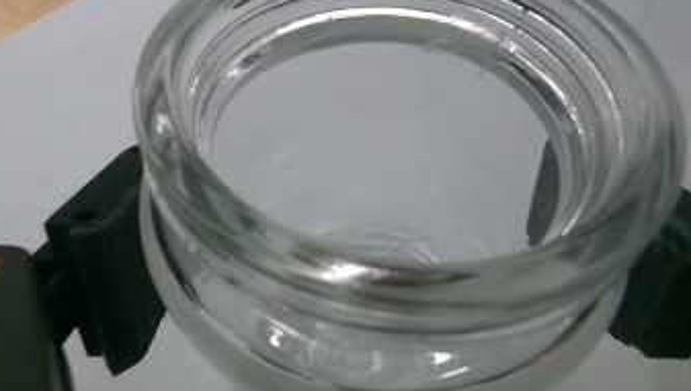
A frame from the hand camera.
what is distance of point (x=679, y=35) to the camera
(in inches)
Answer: 10.7 inches
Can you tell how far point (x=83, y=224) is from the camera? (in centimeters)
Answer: 7.1 centimeters
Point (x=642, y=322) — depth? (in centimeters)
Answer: 7.9 centimeters
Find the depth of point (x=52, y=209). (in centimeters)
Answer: 17.8 centimeters
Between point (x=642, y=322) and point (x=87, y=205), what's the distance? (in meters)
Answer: 0.100 meters
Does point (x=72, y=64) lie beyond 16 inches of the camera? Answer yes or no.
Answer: no
